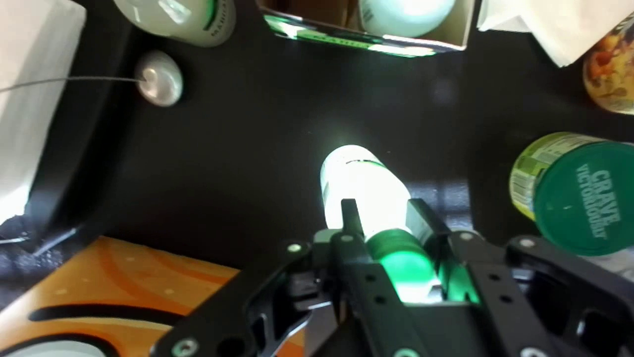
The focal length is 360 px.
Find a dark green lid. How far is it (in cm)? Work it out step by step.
Pixel: (395, 248)
Endpoints: (383, 231), (426, 295)
Size in pixels = √((426 - 383)² + (295 - 231)²) = 77 px
Actual size ≈ 2.7 cm
Distance from the camera = focal length · actual size / size in pixels = 360 · 2.7 / 77 = 12.6 cm
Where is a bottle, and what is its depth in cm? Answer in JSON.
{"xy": [194, 21], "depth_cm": 20.6}
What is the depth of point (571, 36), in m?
0.278
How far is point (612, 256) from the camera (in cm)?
29.1
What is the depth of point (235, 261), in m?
0.347
